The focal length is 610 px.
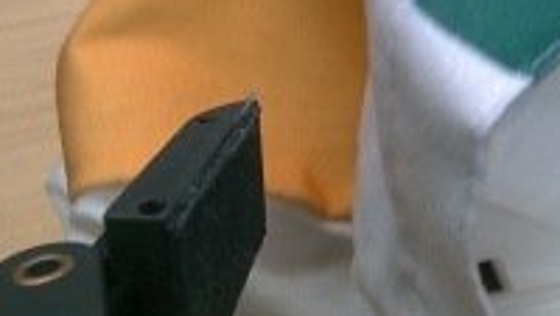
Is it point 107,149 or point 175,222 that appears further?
point 107,149

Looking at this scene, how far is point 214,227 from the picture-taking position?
82mm

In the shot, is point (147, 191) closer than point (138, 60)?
Yes

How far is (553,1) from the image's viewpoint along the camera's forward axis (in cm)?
10.2

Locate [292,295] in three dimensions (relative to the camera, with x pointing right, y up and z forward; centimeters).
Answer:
(0.5, -4.0, 18.5)

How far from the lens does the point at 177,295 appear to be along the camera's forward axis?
74 mm

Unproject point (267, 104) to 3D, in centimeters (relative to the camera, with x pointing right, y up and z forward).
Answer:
(-0.3, 1.6, 18.0)

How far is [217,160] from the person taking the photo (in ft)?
0.28

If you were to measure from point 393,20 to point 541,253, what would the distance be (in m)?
0.15

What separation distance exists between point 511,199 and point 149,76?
0.479 feet

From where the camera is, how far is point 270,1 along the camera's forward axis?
0.18 m

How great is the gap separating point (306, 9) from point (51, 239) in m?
0.17

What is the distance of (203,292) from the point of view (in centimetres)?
7.9

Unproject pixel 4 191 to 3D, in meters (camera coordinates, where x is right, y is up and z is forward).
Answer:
(-0.128, -0.015, 0.316)

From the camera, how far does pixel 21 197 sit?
31.2 cm

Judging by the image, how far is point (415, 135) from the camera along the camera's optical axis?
10.9 cm

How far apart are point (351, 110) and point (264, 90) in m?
0.03

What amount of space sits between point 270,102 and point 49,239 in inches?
6.19

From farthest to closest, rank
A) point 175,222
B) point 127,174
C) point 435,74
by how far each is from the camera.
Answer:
point 127,174, point 435,74, point 175,222

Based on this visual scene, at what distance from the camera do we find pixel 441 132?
0.287 feet

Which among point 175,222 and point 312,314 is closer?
point 175,222

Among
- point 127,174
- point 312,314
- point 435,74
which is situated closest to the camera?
point 435,74

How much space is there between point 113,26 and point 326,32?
59 millimetres
